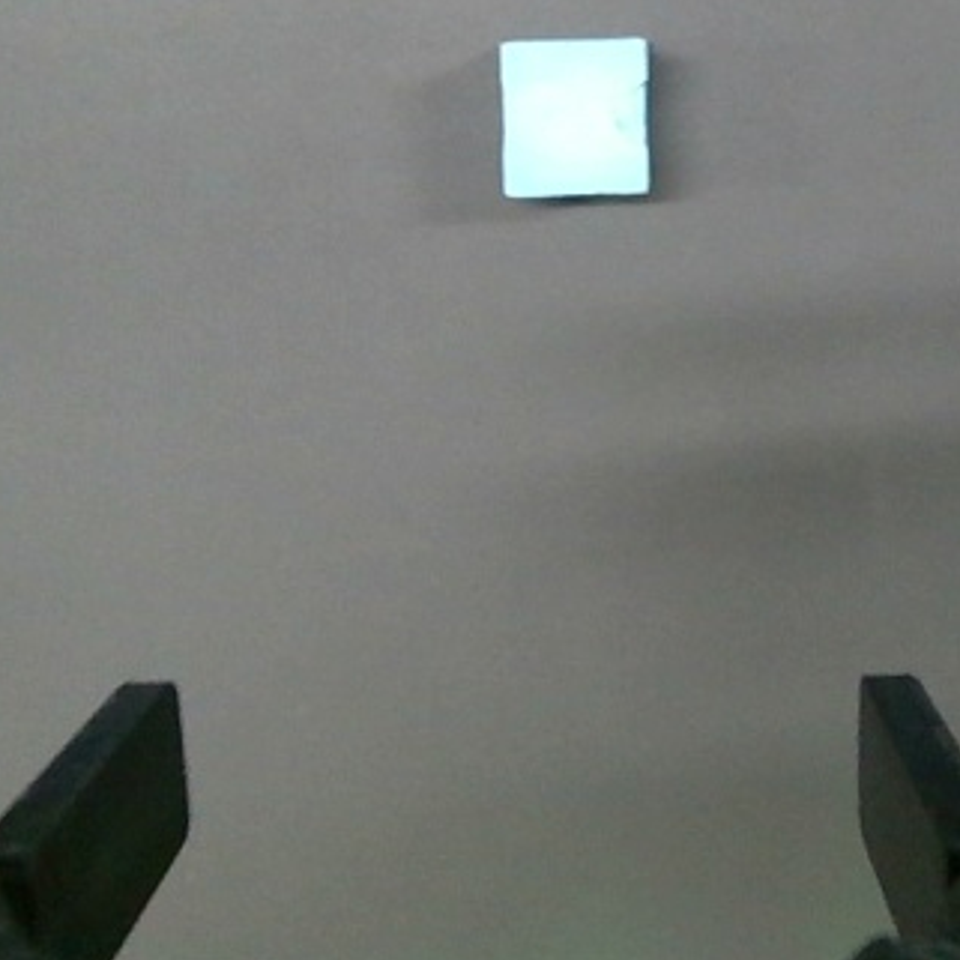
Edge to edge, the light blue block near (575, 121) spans 6.1 centimeters.
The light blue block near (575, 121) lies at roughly 47.4 centimeters from the camera.
